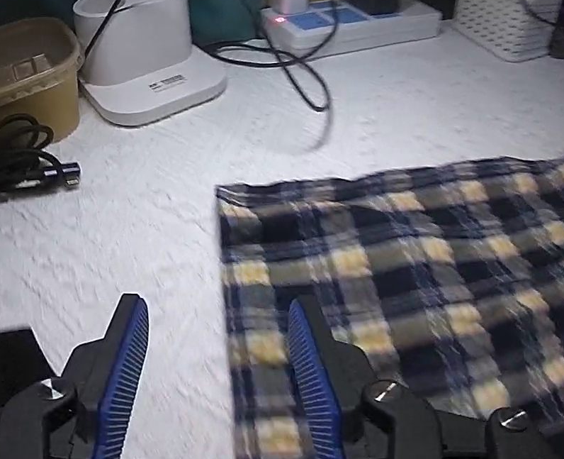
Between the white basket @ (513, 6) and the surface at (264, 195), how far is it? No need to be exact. around 34cm
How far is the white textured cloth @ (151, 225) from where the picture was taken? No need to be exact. around 23cm
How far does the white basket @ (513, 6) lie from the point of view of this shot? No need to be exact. around 36cm
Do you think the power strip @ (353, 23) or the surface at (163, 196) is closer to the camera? the surface at (163, 196)
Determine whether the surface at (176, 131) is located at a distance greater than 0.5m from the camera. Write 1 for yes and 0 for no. 0
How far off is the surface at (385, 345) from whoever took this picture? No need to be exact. around 19cm
